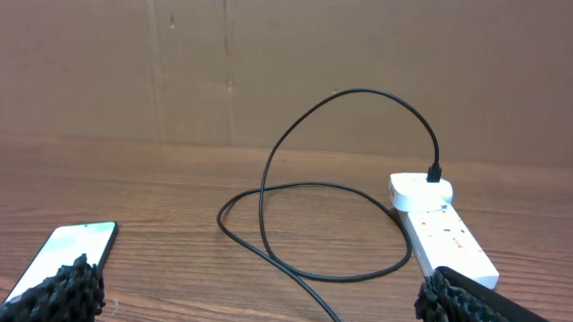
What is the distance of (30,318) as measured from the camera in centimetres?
6.3

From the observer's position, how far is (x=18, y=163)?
1.851 ft

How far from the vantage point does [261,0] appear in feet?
1.781

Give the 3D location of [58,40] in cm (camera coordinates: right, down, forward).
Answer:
(-43.4, -23.0, 60.1)

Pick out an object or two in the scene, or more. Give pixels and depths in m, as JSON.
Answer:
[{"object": "brown cardboard wall", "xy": [272, 50], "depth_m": 0.573}]

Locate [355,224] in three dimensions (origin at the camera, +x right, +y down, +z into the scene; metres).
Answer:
(0.086, 0.081, 0.425)

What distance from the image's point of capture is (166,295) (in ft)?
1.029

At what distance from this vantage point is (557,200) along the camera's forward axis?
0.495m

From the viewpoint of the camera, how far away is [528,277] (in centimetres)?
35.3

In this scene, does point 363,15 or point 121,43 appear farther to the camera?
point 121,43

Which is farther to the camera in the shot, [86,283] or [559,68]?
[559,68]

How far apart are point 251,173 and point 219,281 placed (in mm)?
238

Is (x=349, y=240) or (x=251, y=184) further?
(x=251, y=184)

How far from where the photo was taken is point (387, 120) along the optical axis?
1.976 feet

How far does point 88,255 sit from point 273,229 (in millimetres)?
211

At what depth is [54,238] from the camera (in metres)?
0.372

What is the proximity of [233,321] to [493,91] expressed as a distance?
543 millimetres

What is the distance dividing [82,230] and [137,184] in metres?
0.130
